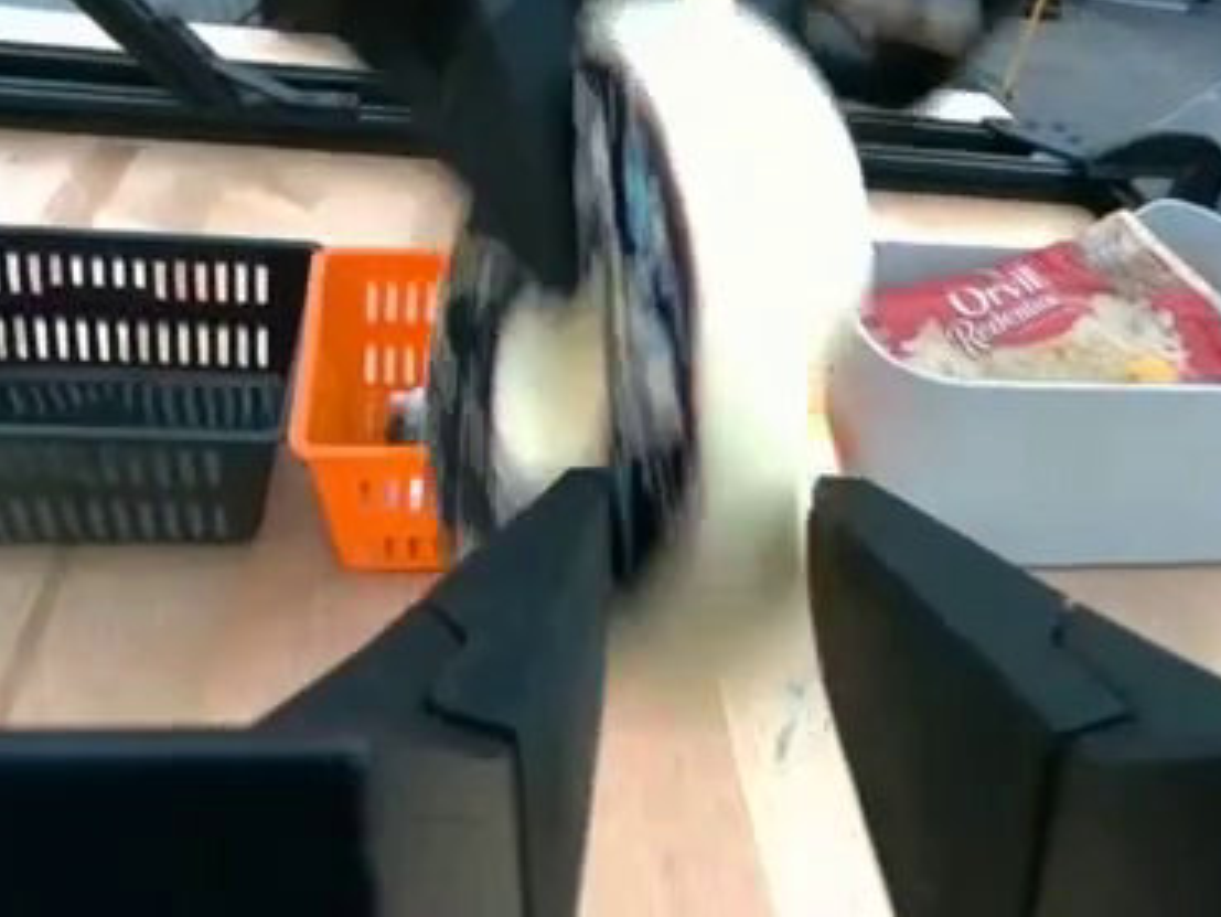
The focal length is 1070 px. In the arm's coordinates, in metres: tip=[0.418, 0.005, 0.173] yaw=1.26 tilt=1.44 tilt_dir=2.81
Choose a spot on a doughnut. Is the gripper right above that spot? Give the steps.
Doughnut: at (679, 289)
Going straight down, the gripper lands at: (704, 507)
Error right in the picture ≈ -0.005 m
Error up in the picture ≈ 0.007 m
Picture right, in the arm's axes = (cos(yaw), sin(yaw)) = (cos(1.26), sin(1.26)) = (0.306, 0.952)
Picture up, in the arm's axes = (-sin(yaw), cos(yaw)) = (-0.952, 0.306)
Move = error right × picture right + error up × picture up = -0.005 × (0.306, 0.952) + 0.007 × (-0.952, 0.306) = (-0.008, -0.003) m
Goal = tip + move = (0.418, 0.005) + (-0.008, -0.003) = (0.410, 0.002) m
Length of the move = √((-0.008)² + (-0.003)²) = 0.009 m
Lined up (within 0.02 m)? 0.009 < 0.02, so yes
